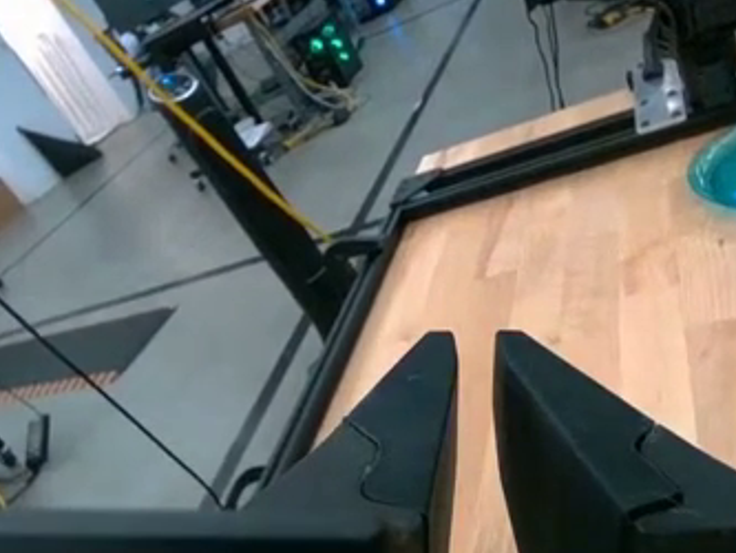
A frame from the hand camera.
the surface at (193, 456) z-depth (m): 2.42
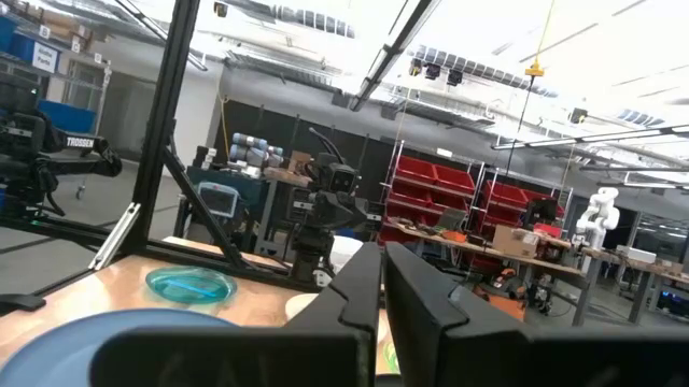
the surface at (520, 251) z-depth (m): 3.32
